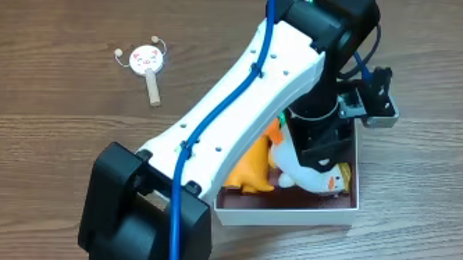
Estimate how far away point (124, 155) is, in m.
0.471
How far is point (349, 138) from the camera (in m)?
0.706
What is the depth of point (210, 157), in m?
0.483
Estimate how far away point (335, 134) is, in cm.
71.0
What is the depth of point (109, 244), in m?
0.505
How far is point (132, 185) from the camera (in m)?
0.525
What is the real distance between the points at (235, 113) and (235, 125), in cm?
1.1
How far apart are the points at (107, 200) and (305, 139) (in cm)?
27.7
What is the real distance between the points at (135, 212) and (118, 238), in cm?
2.5
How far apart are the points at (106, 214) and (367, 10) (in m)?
0.343
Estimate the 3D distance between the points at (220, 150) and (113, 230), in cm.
10.3
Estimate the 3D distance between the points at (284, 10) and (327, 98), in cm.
13.7
